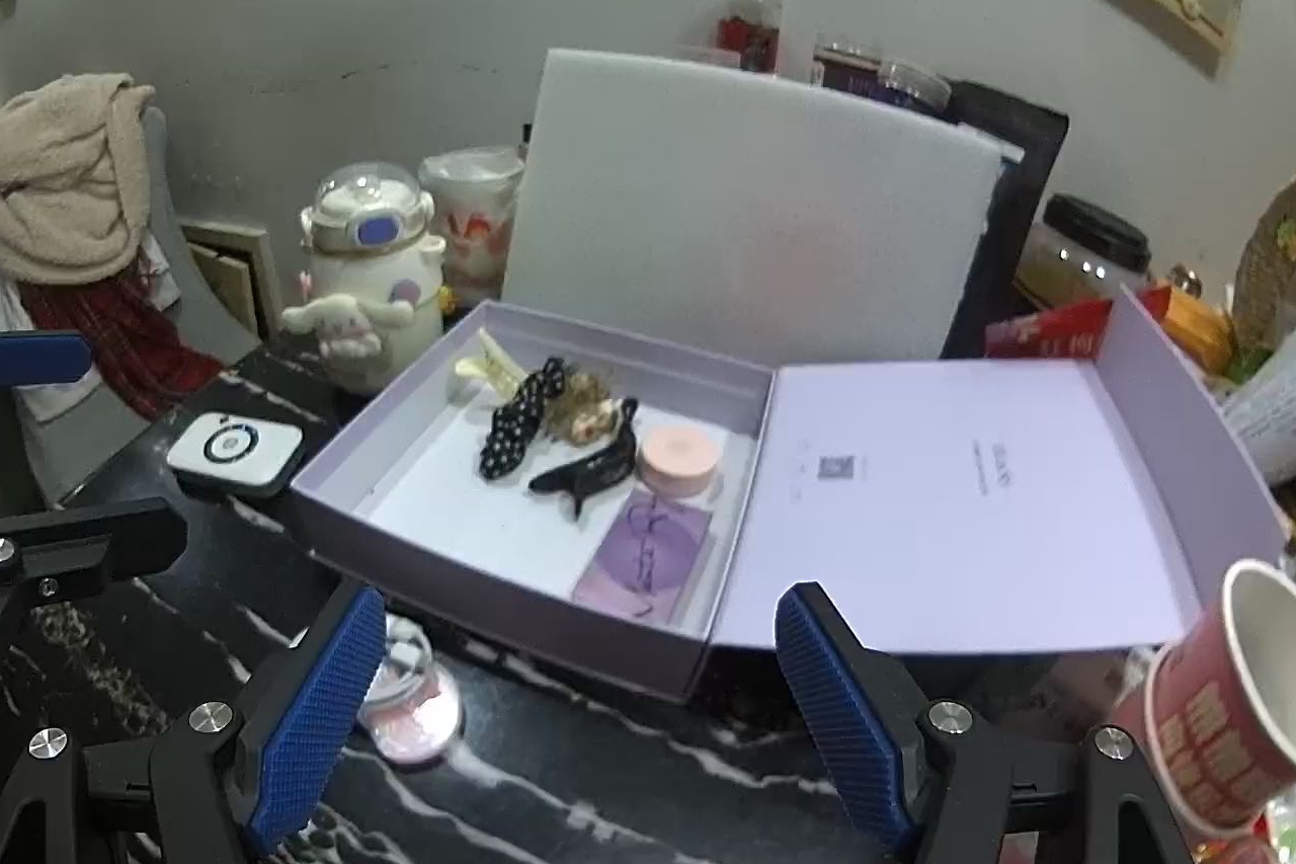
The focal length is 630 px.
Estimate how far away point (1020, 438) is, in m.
0.272
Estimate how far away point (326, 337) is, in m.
0.391
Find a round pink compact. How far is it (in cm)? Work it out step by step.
Pixel: (680, 460)
Edges: (639, 461), (719, 461)
Size in the image = 719 - 639 = 80 px
Real size ≈ 5.0 cm
Distance from the camera = focal length · real size / size in the image = 630 · 5.0 / 80 = 39.4 cm
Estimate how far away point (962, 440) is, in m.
0.286
